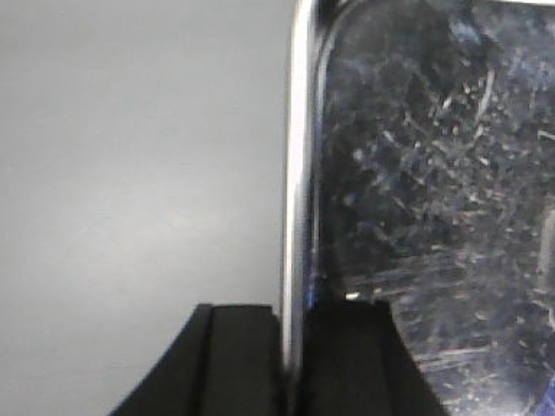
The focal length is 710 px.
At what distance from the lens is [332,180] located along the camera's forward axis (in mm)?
175

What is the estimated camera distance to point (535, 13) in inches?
7.22

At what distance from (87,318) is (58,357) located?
0.071 m

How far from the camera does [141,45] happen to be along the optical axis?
143.7 centimetres

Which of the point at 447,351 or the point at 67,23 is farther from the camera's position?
the point at 67,23

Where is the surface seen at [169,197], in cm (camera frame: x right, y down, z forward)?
(-19.2, -1.8, 126.2)

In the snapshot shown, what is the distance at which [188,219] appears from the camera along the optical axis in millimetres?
1242

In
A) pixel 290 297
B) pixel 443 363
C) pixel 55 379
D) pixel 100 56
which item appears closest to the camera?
pixel 290 297

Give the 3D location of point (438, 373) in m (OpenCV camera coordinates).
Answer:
(0.039, 0.040, 0.176)

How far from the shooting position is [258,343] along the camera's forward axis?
0.105 m

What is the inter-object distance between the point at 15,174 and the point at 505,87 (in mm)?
1190

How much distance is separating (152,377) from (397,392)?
0.032m

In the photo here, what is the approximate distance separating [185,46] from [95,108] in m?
0.232

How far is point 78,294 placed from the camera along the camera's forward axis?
45.55 inches

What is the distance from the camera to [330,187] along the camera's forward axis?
17.4 cm

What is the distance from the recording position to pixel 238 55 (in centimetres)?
144.3

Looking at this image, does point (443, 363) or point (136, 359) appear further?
point (136, 359)
